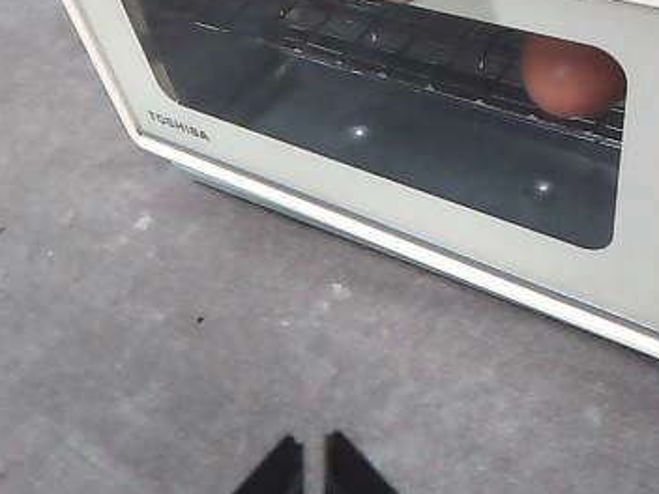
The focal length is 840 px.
**Question:** What's the distance between the oven at x=446, y=55 and pixel x=641, y=105, in metres?
**Answer:** 0.200 m.

**Question:** What's the distance between pixel x=410, y=474 and pixel x=369, y=173, in metres?
**Answer:** 0.124 m.

**Question:** What's the distance between pixel x=246, y=66 and pixel x=233, y=317, in metres?
**Answer:** 0.148 m.

**Question:** What's the distance between pixel x=278, y=377 and pixel x=118, y=332, in metres?
**Answer:** 0.087 m.

**Question:** What's the extra depth of the oven at x=446, y=55 beyond pixel x=278, y=377, in metres?
**Answer:** 0.059 m.

**Question:** Pixel x=233, y=317 and pixel x=246, y=66: which of them is farther from the lens?
**Answer:** Pixel x=246, y=66.

**Question:** What's the depth to pixel x=369, y=173, in metres?
**Answer:** 0.354 m.

